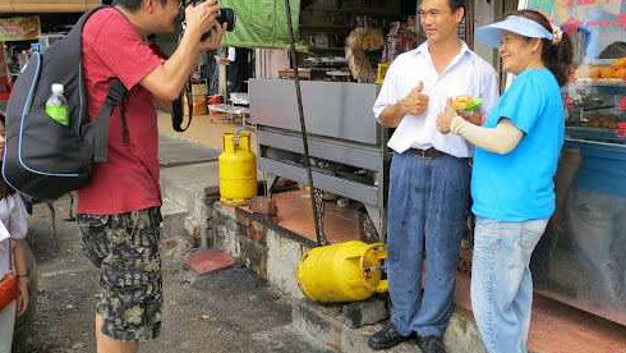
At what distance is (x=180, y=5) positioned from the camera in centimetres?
263

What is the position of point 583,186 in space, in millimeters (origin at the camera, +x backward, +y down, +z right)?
(-2988, 49, 1369)

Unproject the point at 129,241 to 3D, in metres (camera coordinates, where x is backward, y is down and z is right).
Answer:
(-2.56, 0.28, -0.80)

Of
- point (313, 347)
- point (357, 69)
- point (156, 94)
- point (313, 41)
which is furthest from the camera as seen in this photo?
point (313, 41)

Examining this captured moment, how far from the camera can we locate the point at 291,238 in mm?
4920

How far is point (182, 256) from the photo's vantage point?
6264 millimetres

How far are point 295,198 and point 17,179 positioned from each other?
3948mm

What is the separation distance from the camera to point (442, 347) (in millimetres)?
3250

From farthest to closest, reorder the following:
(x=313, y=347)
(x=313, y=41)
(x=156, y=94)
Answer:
1. (x=313, y=41)
2. (x=313, y=347)
3. (x=156, y=94)

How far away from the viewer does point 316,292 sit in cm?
379

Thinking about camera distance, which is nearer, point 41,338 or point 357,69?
point 41,338

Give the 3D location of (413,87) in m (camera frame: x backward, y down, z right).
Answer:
(-3.12, -0.47, 0.53)

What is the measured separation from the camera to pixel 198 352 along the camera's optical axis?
4.23m

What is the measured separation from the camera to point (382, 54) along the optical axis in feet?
25.2

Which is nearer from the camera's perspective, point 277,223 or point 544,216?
point 544,216

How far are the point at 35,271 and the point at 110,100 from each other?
1744 millimetres

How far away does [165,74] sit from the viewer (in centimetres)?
232

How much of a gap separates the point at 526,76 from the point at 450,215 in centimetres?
90

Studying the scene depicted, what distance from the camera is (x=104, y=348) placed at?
2650 mm

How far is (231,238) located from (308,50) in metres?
3.10

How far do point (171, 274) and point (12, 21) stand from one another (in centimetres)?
1081

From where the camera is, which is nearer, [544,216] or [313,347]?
[544,216]

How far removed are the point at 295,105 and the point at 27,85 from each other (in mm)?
2733
